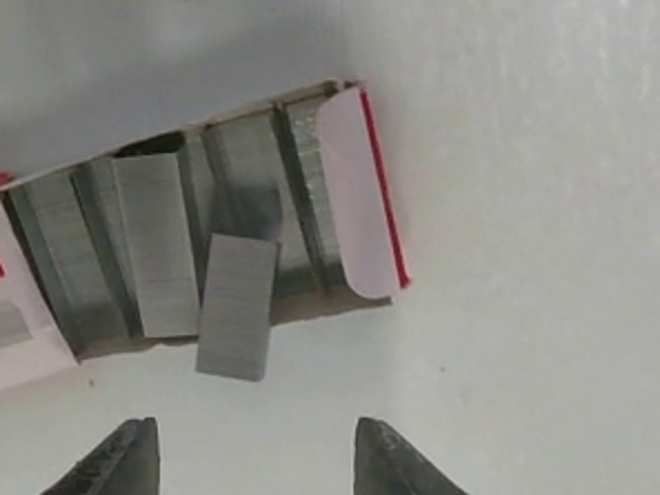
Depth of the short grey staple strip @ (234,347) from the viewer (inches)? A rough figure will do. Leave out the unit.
7

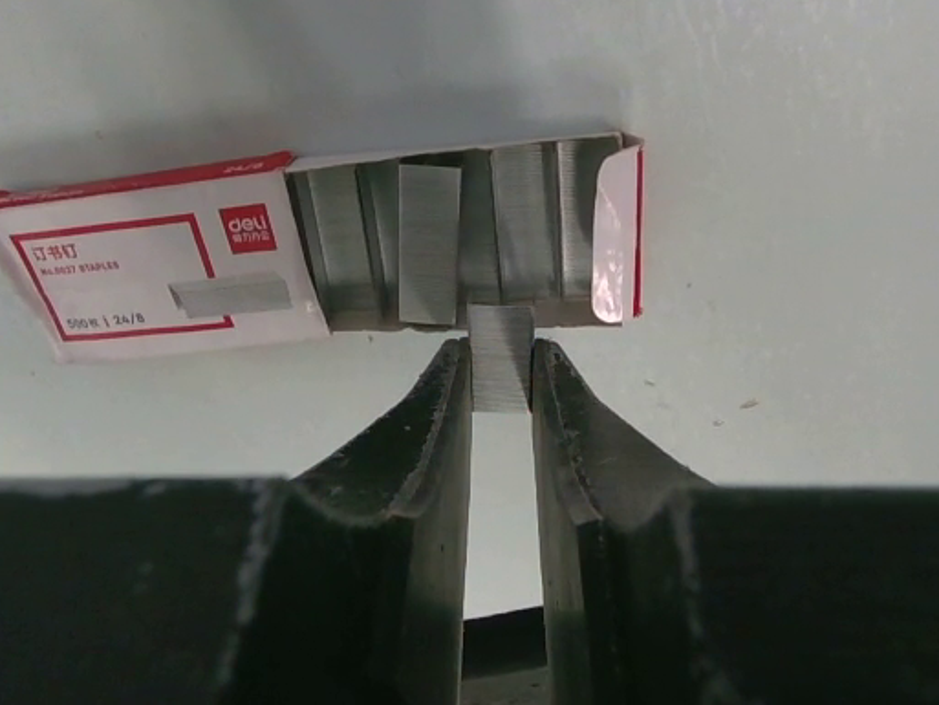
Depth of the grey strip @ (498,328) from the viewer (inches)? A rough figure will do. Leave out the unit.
6

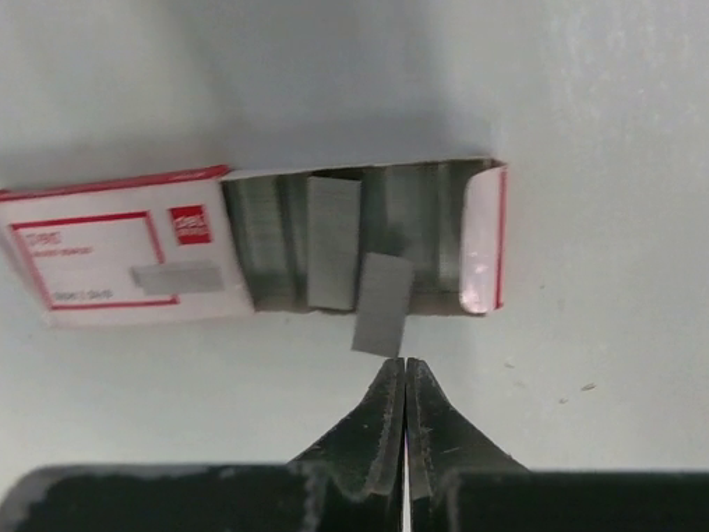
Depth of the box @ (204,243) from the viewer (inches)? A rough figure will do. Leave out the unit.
6

